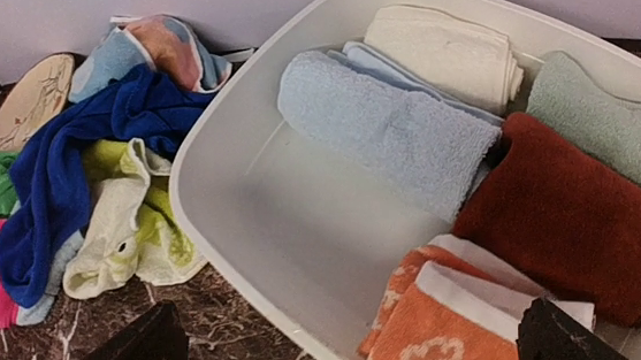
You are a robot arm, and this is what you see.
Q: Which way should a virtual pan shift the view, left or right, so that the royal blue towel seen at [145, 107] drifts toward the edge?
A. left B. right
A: B.
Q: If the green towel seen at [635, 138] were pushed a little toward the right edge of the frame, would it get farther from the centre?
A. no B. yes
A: B.
